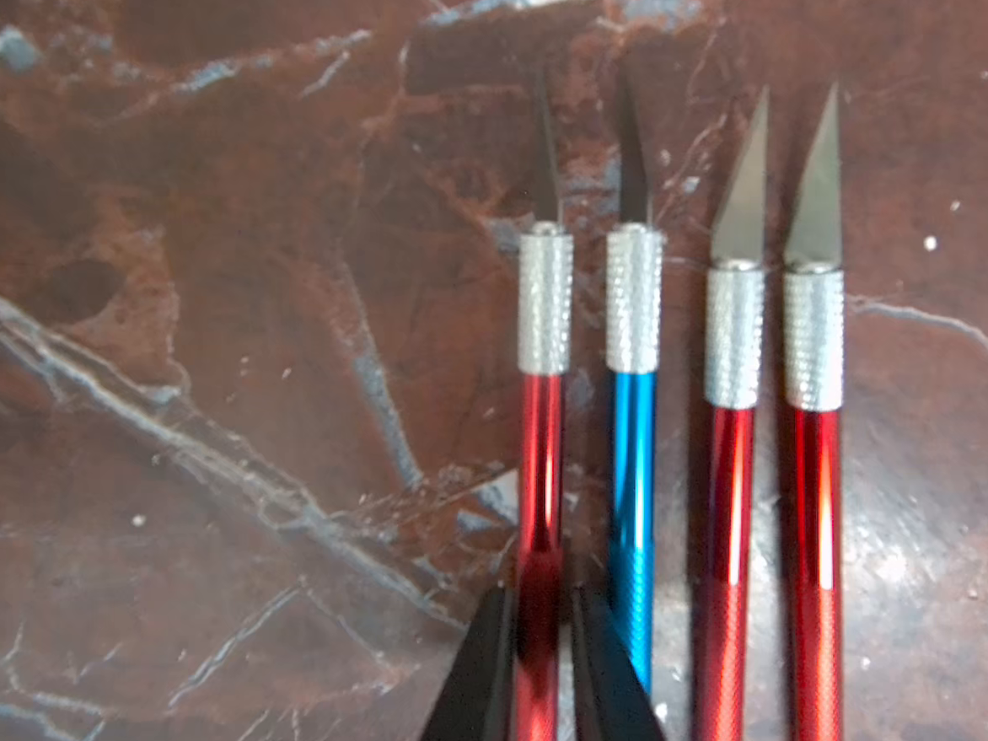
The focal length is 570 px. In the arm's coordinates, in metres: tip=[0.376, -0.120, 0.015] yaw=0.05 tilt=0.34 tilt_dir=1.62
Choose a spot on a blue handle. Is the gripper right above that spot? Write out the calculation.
Blue handle: pixel (632, 474)
Going straight down, the gripper lands at: (542, 616)
Offset right in the image ≈ 0.014 m
Offset up in the image ≈ 0.024 m
Image right, in the arm's axes = (cos(yaw), sin(yaw)) = (cos(0.05), sin(0.05)) = (0.999, 0.050)
Image up, in the arm's axes = (-sin(yaw), cos(yaw)) = (-0.050, 0.999)
Move = offset right · image right + offset up · image up = 0.014 · (0.999, 0.050) + 0.024 · (-0.050, 0.999) = (0.013, 0.025) m
New position = tip + move = (0.376, -0.120) + (0.013, 0.025) = (0.389, -0.095) m
Distance to move = √(0.013² + 0.025²) = 0.028 m
Lined up (within 0.02 m)? 0.028 ≥ 0.02, so no
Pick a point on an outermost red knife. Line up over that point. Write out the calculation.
Outermost red knife: pixel (542, 458)
Going straight down, the gripper lands at: (542, 616)
Offset right in the image ≈ 0.000 m
Offset up in the image ≈ 0.027 m
Image right, in the arm's axes = (cos(yaw), sin(yaw)) = (cos(0.05), sin(0.05)) = (0.999, 0.050)
Image up, in the arm's axes = (-sin(yaw), cos(yaw)) = (-0.050, 0.999)
Move = offset right · image right + offset up · image up = 0.000 · (0.999, 0.050) + 0.027 · (-0.050, 0.999) = (-0.001, 0.027) m
New position = tip + move = (0.376, -0.120) + (-0.001, 0.027) = (0.375, -0.093) m
Distance to move = √((-0.001)² + 0.027²) = 0.027 m
Lined up already (within 0.02 m)? 0.027 ≥ 0.02, so no
